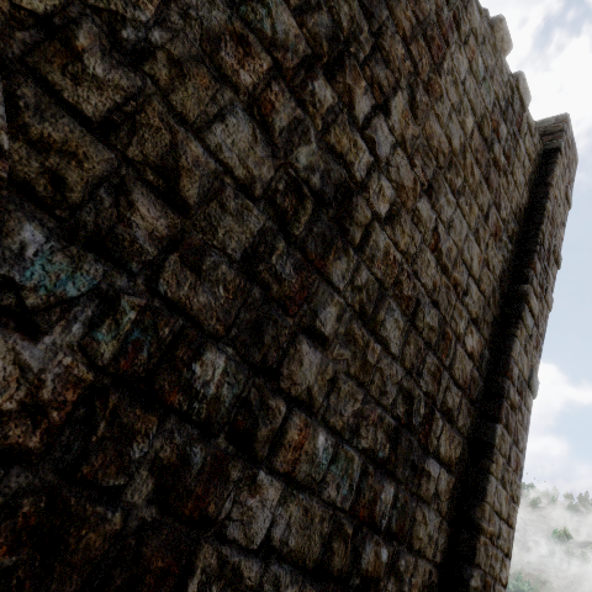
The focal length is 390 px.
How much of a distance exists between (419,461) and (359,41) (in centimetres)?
436

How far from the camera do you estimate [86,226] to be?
205cm

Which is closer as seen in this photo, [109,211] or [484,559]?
[109,211]

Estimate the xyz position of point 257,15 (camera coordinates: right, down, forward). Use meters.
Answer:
(-0.28, -2.04, 2.68)

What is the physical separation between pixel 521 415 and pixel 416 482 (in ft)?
8.75

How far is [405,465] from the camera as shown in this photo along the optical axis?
165 inches

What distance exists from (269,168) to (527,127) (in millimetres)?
6479

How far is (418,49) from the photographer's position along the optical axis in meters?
4.26

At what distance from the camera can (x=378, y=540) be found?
12.7ft

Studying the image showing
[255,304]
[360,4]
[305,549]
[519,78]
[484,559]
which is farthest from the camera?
[519,78]

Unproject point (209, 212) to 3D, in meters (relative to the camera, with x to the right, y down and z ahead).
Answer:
(-0.55, -0.55, 2.53)

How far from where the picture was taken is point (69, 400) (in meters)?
2.04

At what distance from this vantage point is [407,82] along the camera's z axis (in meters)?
4.12

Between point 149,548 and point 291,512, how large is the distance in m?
1.09

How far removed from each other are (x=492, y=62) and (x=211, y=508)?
22.8ft

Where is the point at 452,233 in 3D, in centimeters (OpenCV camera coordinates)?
(202, -82, 494)

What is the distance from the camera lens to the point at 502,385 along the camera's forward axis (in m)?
5.58

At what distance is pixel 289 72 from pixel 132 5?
3.94 ft

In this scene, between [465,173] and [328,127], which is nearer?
[328,127]

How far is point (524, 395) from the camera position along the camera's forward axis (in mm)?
6118

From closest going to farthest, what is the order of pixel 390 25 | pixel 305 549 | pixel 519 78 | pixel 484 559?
pixel 305 549 → pixel 390 25 → pixel 484 559 → pixel 519 78

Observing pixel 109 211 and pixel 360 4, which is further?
pixel 360 4

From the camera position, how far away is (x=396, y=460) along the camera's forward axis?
4.08m
